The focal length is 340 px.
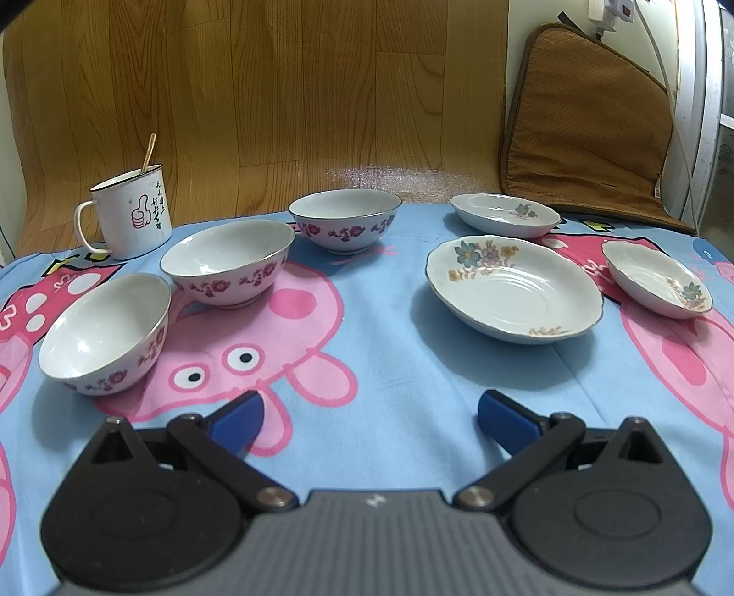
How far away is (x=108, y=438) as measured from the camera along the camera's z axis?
0.214 ft

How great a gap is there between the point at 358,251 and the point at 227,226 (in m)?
0.107

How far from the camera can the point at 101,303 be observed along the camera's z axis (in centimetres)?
16.7

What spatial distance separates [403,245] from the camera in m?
0.283

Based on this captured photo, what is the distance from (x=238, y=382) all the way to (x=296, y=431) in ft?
0.145

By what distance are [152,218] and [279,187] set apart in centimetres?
16.1

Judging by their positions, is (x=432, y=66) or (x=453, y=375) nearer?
(x=453, y=375)

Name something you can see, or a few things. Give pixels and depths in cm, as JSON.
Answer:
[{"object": "white enamel mug", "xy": [131, 212], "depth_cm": 26.9}, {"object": "large flowered plate", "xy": [514, 287], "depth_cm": 23.0}, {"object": "brown cushion", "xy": [587, 123], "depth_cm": 37.8}, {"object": "small plate", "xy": [657, 280], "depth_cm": 24.0}]

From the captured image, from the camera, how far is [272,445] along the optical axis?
134 mm

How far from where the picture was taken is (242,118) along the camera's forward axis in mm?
353

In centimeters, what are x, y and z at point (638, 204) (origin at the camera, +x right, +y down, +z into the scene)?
(45.7, -19.3, 43.9)

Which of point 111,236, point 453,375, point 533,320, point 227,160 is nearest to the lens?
point 453,375

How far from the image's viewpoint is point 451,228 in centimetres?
31.9

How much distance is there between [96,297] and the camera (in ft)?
0.542

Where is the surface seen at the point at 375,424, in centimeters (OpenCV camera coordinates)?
(0.0, 4.7, 14.3)

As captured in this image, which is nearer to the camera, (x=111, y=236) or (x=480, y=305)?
(x=480, y=305)

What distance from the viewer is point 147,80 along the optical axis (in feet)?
0.938

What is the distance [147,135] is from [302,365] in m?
0.410
